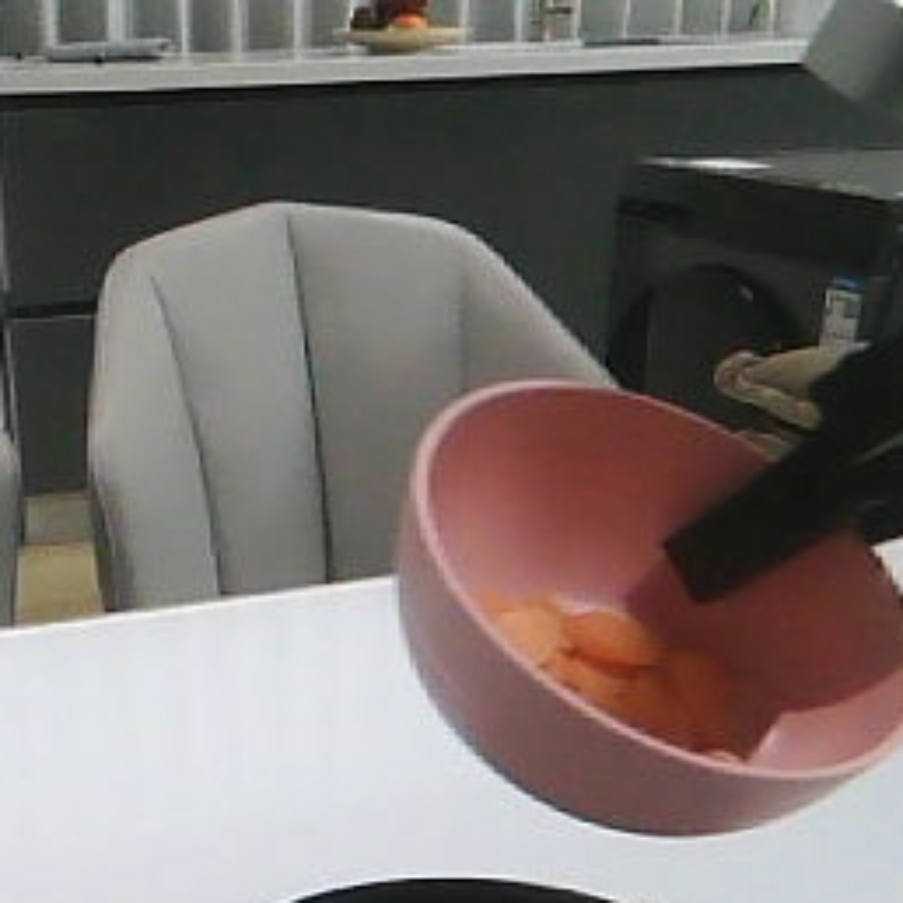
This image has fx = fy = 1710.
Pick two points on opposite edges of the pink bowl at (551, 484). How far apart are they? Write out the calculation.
True size ≈ 12.9 cm
Opposite edges: (426, 431), (828, 789)
Size in pixels = √((828 - 426)² + (789 - 431)²) = 538 px
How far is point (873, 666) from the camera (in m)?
0.42
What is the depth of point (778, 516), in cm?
43.5
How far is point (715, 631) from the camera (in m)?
0.46
